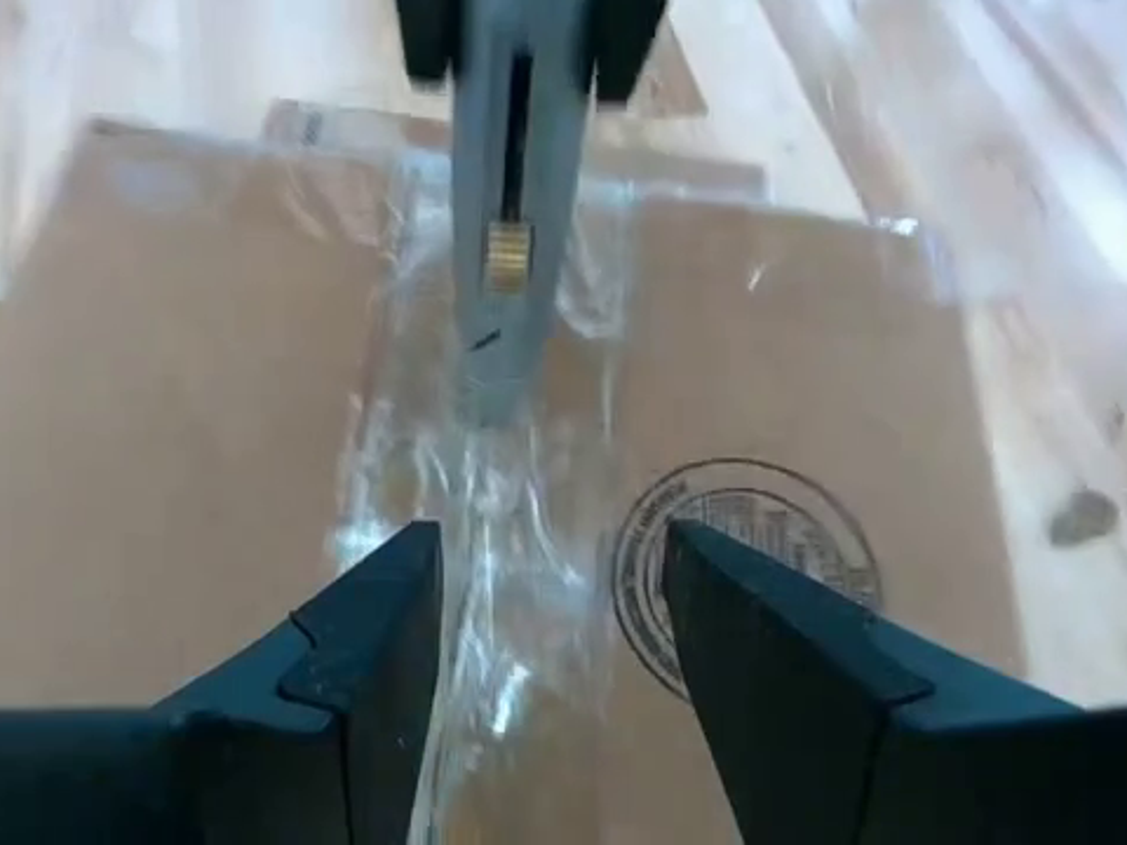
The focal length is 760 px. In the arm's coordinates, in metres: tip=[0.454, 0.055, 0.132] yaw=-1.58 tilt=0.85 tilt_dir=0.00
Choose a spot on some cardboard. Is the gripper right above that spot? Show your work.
Cardboard: at (81, 548)
Going straight down, the gripper lands at: (537, 700)
Gap right in the image ≈ -0.135 m
Gap up in the image ≈ 0.042 m
Image right, in the arm's axes = (cos(yaw), sin(yaw)) = (cos(-1.58), sin(-1.58)) = (-0.009, -1.000)
Image up, in the arm's axes = (-sin(yaw), cos(yaw)) = (1.000, -0.009)
Move = gap right × image right + gap up × image up = -0.135 × (-0.009, -1.000) + 0.042 × (1.000, -0.009) = (0.043, 0.135) m
Target = tip + move = (0.454, 0.055) + (0.043, 0.135) = (0.497, 0.190) m
Distance to move = √(0.043² + 0.135²) = 0.142 m
Lined up (within 0.02 m)? 0.142 ≥ 0.02, so no
